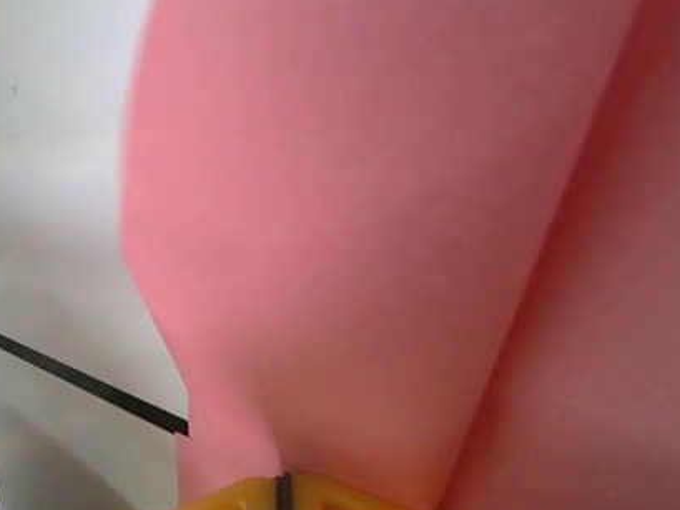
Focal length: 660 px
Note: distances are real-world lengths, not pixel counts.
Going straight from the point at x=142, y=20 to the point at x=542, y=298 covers 0.068 metres.
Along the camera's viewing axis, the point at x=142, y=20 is 0.094 metres out.
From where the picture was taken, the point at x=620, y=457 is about 0.065 metres away.
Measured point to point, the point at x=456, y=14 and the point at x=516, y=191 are 0.018 metres apart.
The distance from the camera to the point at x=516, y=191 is 0.066 metres.
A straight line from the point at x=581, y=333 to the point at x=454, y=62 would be 0.029 metres long.
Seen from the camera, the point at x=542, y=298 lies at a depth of 0.066 metres.
